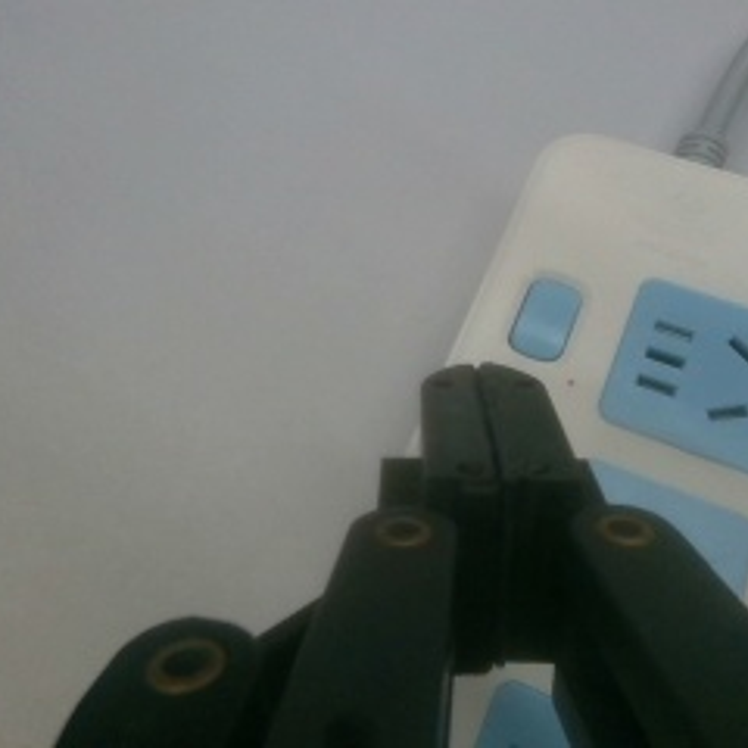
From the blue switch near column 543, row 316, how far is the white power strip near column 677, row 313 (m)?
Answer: Close to 0.027m.
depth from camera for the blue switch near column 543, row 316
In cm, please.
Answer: Its depth is about 14.2cm.
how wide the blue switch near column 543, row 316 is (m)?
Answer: About 0.012m, judging by the image.
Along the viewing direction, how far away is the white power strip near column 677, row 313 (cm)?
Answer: I'd say 14.0cm.
